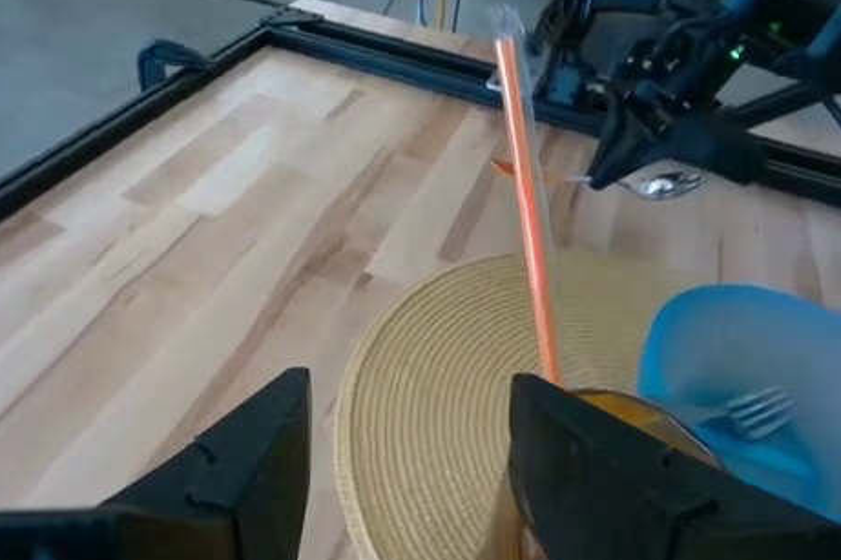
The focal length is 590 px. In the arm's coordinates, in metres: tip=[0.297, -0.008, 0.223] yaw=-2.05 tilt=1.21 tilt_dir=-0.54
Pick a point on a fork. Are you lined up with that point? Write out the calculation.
Fork: at (763, 409)
Spot straight below the gripper: below the image
Error right in the image ~ 0.286 m
Error up in the image ~ 0.172 m
Image right, in the arm's axes = (cos(yaw), sin(yaw)) = (cos(-2.05), sin(-2.05)) = (-0.461, -0.887)
Image up, in the arm's axes = (-sin(yaw), cos(yaw)) = (0.887, -0.461)
Move = error right * image right + error up * image up = 0.286 * (-0.461, -0.887) + 0.172 * (0.887, -0.461) = (0.021, -0.333) m
Target = tip + move = (0.297, -0.008) + (0.021, -0.333) = (0.318, -0.341) m
Length of the move = sqrt(0.021**2 + (-0.333)**2) = 0.334 m
Lined up (within 0.02 m)? 0.334 >= 0.02, so no
